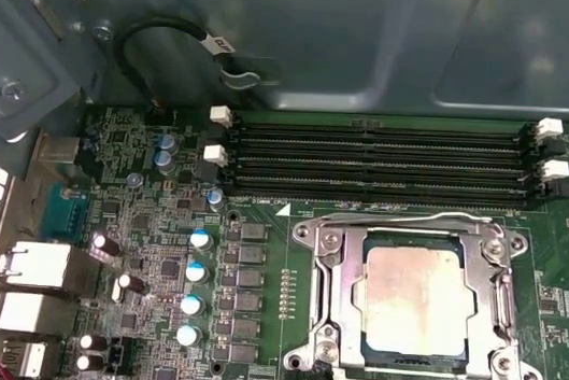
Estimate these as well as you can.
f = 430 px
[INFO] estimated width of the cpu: 5 cm
